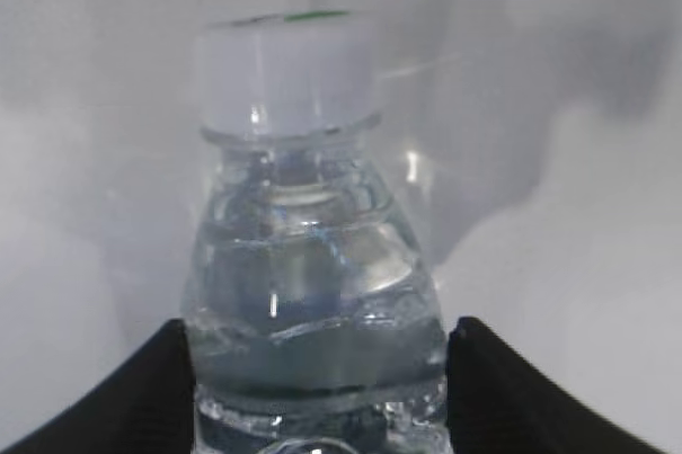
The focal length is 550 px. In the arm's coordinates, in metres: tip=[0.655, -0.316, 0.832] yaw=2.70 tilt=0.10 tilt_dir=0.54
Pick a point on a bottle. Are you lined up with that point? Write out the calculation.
Bottle: pixel (316, 335)
Going straight down, the gripper lands at: (319, 334)
Offset right in the picture ≈ -0.001 m
Offset up in the picture ≈ 0.000 m
Picture right, in the arm's axes = (cos(yaw), sin(yaw)) = (cos(2.70), sin(2.70)) = (-0.904, 0.427)
Picture up, in the arm's axes = (-sin(yaw), cos(yaw)) = (-0.427, -0.904)
Move = offset right * picture right + offset up * picture up = -0.001 * (-0.904, 0.427) + 0.000 * (-0.427, -0.904) = (0.001, 0.000) m
Goal = tip + move = (0.655, -0.316) + (0.001, 0.000) = (0.656, -0.316) m
Length of the move = sqrt(0.001^2 + 0.000^2) = 0.001 m
Lined up (within 0.02 m)? 0.001 < 0.02, so yes
